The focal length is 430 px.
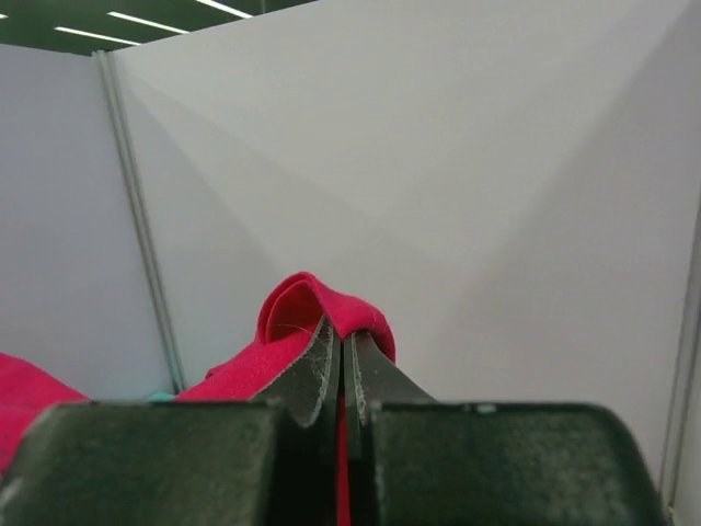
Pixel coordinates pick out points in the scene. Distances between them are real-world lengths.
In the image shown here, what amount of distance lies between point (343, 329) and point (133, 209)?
1.14 m

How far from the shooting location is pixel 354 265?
925mm

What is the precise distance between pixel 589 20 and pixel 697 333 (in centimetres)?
51.8

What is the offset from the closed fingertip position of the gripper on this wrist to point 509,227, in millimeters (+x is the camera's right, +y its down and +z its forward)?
(293, -87, 621)

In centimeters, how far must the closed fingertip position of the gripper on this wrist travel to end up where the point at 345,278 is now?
79.5

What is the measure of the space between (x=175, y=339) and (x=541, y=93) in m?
1.10

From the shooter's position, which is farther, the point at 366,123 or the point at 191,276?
the point at 191,276

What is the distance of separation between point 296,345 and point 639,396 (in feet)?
2.76

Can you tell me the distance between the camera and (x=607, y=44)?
63.3cm

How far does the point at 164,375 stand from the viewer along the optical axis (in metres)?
1.24

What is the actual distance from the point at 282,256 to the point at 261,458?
3.198 ft

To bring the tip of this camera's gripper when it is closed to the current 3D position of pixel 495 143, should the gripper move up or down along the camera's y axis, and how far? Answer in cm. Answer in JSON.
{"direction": "up", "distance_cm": 23.0}

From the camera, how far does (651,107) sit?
0.64 meters

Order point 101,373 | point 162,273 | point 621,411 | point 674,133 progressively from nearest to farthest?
point 674,133 < point 621,411 < point 101,373 < point 162,273

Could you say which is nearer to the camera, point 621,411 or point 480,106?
point 480,106

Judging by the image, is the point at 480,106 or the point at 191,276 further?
the point at 191,276

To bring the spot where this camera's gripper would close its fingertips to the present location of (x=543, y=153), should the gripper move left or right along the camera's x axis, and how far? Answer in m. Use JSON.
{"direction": "right", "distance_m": 0.329}

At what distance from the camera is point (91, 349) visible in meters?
1.03

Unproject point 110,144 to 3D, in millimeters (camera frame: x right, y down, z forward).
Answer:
(-585, -294, 1040)

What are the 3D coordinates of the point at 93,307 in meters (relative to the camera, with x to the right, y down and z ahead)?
(-0.616, 0.104, 1.026)

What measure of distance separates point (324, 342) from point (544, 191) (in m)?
0.72

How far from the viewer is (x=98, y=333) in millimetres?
1042

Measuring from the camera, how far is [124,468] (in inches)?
1.22

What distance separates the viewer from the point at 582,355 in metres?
0.79

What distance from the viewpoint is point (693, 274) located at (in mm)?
671

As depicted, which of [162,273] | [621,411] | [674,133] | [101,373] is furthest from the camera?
[162,273]

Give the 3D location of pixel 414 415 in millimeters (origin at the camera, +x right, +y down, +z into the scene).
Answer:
(5, 12, 33)
